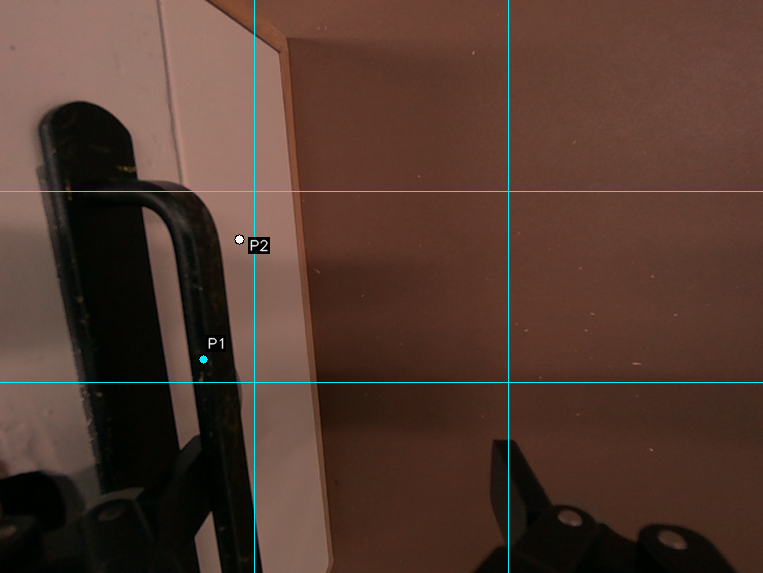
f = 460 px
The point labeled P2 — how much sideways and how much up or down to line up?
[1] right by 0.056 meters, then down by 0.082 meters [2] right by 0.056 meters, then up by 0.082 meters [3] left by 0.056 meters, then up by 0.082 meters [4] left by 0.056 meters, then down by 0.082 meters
3
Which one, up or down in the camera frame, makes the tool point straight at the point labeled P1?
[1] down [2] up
2
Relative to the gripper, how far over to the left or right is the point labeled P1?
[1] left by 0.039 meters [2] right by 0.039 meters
1
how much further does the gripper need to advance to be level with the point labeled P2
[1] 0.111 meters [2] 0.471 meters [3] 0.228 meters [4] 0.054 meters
4
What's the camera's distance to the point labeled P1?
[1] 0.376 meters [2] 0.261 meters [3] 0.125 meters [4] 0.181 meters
3
